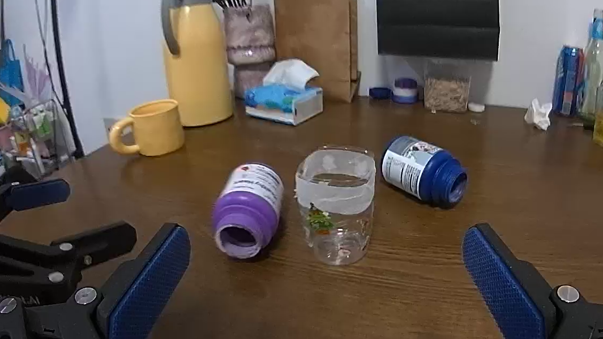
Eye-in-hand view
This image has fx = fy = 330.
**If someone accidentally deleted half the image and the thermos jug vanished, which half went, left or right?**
left

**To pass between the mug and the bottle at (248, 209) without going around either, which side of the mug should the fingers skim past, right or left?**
right

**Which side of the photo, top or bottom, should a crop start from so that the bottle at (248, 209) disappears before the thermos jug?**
bottom

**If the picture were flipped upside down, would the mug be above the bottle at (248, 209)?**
no

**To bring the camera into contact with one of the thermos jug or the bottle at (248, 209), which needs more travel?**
the thermos jug

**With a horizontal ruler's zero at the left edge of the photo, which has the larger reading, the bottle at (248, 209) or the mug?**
the bottle

